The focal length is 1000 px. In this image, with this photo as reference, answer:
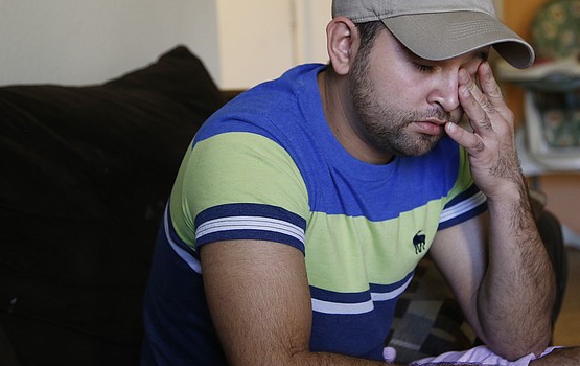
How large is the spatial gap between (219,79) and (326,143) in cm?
154

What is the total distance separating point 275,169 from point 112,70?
114cm

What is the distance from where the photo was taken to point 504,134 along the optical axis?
1427 mm

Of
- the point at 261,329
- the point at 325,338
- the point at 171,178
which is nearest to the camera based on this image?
the point at 261,329

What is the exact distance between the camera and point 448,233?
1547 mm

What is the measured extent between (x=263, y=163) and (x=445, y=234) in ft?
1.47

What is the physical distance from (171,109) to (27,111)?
1.27 ft

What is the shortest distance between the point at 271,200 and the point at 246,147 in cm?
8

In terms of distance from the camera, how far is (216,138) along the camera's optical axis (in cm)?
123

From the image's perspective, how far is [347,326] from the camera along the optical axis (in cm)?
135

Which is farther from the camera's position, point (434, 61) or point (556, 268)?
point (556, 268)

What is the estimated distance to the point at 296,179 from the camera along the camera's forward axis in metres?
1.24

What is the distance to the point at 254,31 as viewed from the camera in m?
3.90

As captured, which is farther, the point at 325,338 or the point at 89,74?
the point at 89,74

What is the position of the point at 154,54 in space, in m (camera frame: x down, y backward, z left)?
(-0.31, -2.44, 0.33)

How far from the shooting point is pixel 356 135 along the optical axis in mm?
1371

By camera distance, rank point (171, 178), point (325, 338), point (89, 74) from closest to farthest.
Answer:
1. point (325, 338)
2. point (171, 178)
3. point (89, 74)

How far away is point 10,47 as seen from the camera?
1.93 meters

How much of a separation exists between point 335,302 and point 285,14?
2.63 m

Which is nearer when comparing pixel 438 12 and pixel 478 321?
pixel 438 12

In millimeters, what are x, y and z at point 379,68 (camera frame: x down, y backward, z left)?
(-152, -1323, -120)

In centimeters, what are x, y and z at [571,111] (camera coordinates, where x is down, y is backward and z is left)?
(-30, -410, -116)

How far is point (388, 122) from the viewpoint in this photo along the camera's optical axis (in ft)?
4.34
